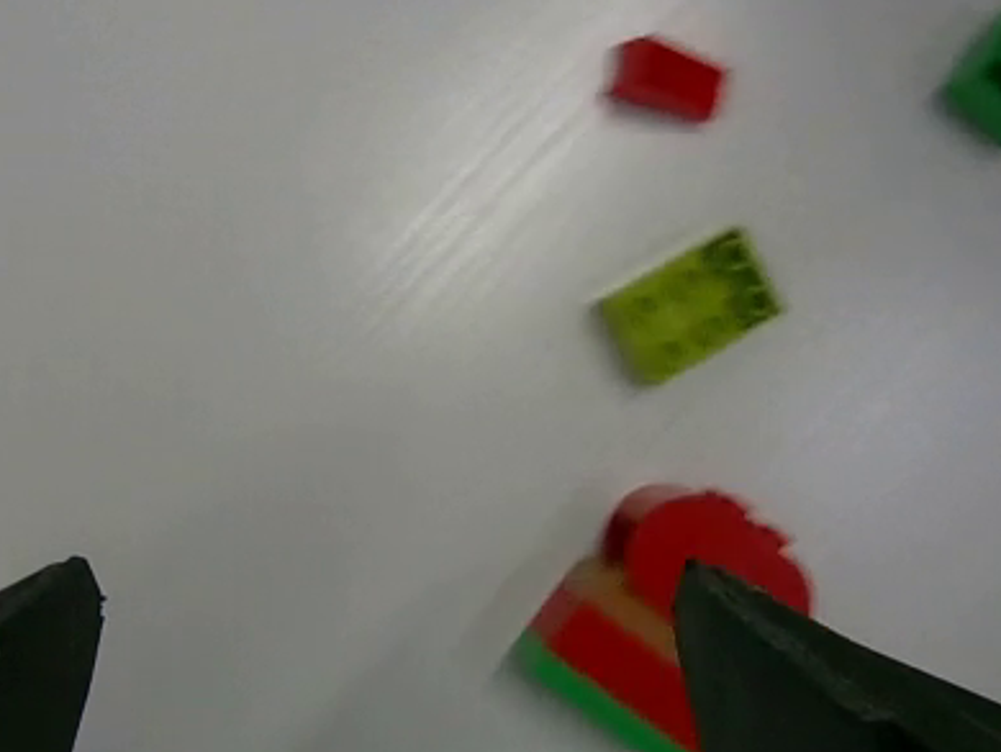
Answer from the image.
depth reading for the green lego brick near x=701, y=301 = 30.8 cm
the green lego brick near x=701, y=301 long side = 5.0 cm
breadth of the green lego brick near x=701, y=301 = 3.0 cm
